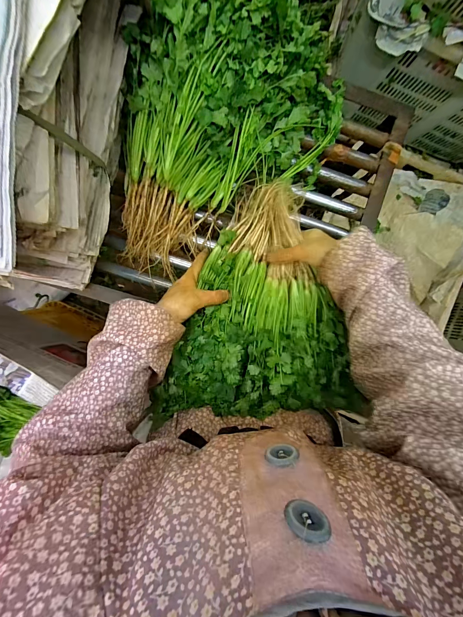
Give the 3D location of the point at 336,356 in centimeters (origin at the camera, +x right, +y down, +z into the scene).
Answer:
(16.0, 7.3, 41.6)

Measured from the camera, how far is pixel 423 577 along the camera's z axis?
15.8 centimetres

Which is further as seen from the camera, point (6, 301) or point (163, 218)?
point (6, 301)

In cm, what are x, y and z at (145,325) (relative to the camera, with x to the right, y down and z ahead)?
(-11.5, 2.2, 36.2)

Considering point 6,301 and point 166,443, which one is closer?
point 166,443

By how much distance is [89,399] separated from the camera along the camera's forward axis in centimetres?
32.1

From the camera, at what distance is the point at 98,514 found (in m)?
0.182

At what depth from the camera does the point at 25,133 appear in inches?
10.68

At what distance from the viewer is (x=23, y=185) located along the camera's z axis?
0.929ft

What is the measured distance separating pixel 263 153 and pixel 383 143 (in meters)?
0.240

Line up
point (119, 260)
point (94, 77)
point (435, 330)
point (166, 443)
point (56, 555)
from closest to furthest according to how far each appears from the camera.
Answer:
point (56, 555) < point (166, 443) < point (435, 330) < point (94, 77) < point (119, 260)

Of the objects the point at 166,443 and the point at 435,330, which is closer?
the point at 166,443

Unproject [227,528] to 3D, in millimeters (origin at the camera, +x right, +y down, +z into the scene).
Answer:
(-2, 130, 160)

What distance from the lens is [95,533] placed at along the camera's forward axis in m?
0.171

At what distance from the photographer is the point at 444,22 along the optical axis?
547 millimetres

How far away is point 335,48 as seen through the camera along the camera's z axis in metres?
0.920

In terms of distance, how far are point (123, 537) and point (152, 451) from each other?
86 mm

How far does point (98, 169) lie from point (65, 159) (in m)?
0.051

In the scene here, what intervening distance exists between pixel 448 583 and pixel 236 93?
539 millimetres

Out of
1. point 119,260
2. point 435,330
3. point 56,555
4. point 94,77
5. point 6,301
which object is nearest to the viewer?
point 56,555

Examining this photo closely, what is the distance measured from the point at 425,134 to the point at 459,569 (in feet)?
3.645

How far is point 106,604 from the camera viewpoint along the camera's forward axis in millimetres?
144

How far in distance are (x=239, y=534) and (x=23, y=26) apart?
41.5 cm
